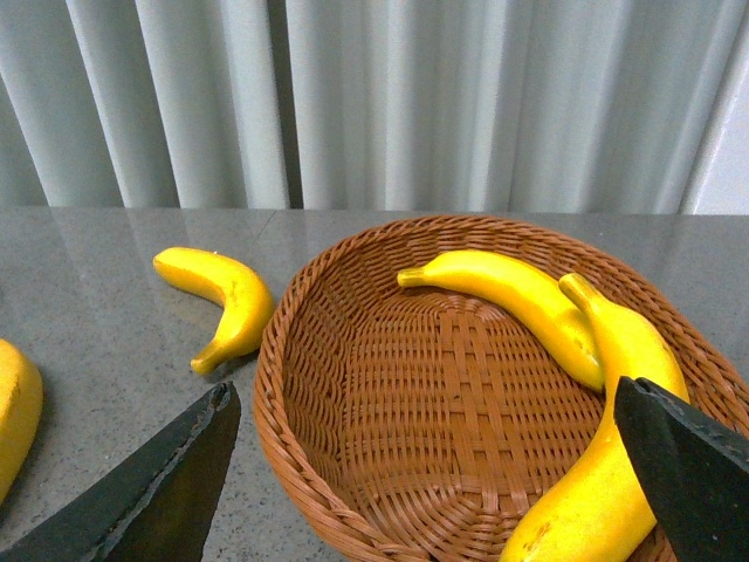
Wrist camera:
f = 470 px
The approach-axis offset between the TCP and the smaller loose banana located at (221, 299) is 25 cm.
Measured against the claw, the smaller loose banana located at (221, 299) lies left.
